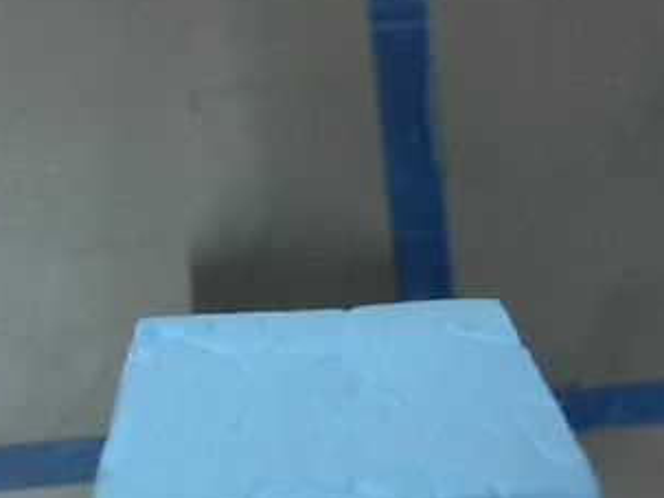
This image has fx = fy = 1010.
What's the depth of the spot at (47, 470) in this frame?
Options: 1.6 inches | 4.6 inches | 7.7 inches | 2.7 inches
7.7 inches

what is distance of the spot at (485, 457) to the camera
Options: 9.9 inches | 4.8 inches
4.8 inches

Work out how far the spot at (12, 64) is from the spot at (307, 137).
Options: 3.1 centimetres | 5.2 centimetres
5.2 centimetres

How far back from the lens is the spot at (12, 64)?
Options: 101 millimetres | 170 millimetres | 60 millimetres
170 millimetres

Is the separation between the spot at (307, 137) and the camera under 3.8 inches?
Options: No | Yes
No

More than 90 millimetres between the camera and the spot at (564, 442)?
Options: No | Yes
Yes

